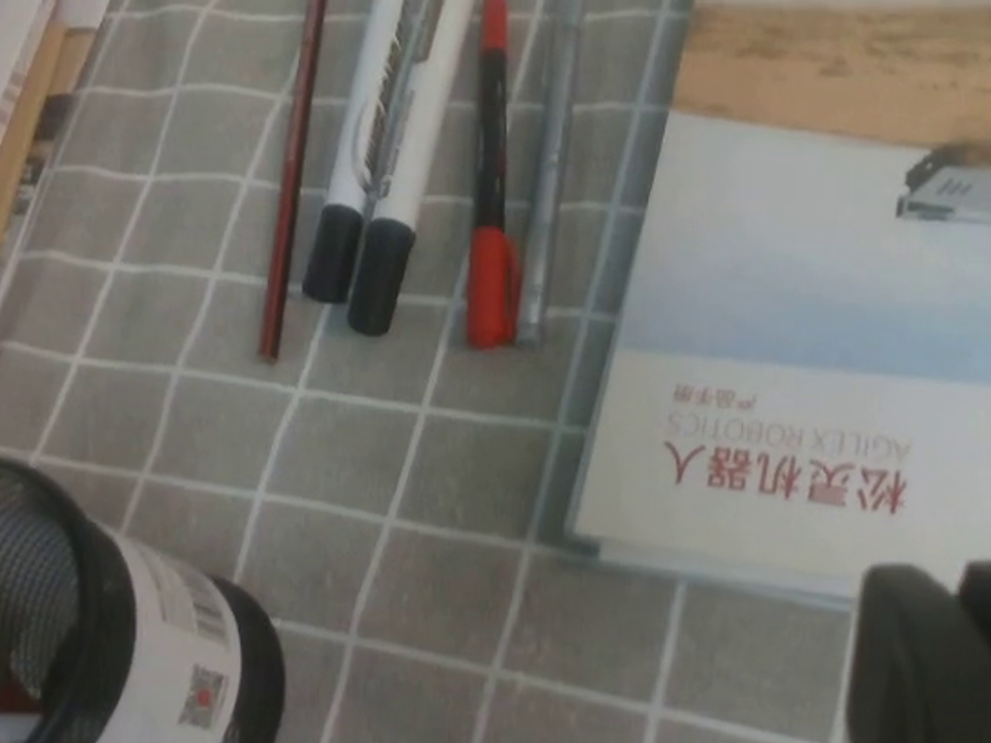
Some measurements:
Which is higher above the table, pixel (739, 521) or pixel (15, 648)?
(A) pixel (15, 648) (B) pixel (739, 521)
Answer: A
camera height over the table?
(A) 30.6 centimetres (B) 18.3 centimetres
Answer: A
